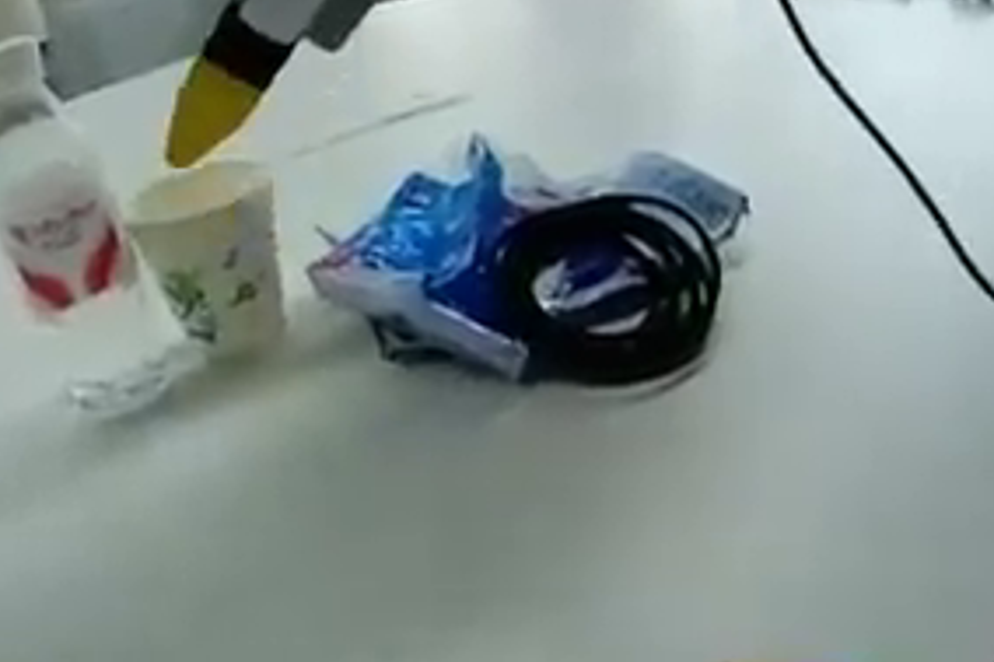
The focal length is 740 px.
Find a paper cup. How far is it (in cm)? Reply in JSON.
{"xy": [201, 222], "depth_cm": 30.8}
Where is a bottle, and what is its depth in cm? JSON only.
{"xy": [50, 208], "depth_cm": 27.2}
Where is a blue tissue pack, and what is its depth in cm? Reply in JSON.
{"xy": [418, 302], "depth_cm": 30.0}
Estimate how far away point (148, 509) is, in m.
0.281
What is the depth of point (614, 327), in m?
0.336
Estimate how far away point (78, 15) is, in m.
1.484
